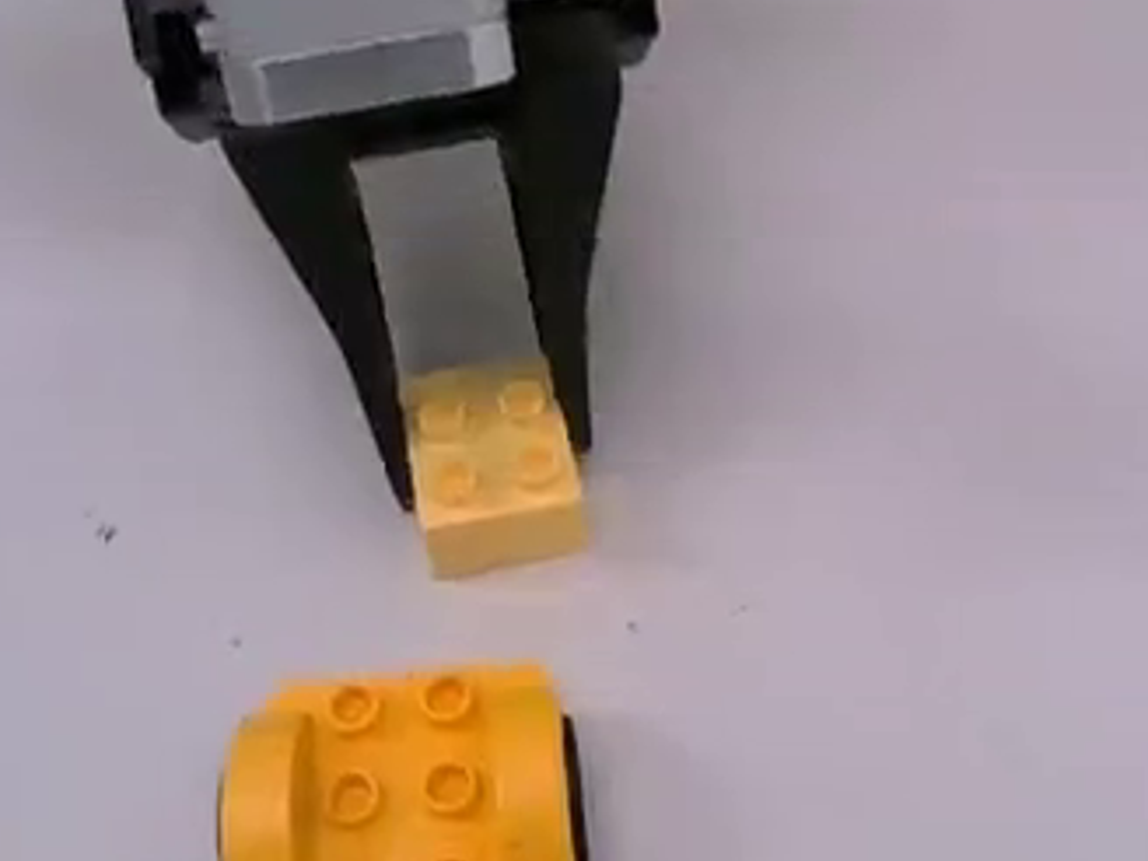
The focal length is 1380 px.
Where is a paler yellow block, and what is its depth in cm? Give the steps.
Position in the image: (488, 439)
Endpoints: (477, 370), (509, 563)
Apparent size = sqrt((509 - 477)^2 + (563 - 370)^2) = 196 px
Physical size: about 4.1 cm
Distance = focal length * physical size / apparent size = 1380 * 4.1 / 196 = 28.9 cm
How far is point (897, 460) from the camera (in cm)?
29.3
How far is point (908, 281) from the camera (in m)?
0.325
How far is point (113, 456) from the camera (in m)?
0.301
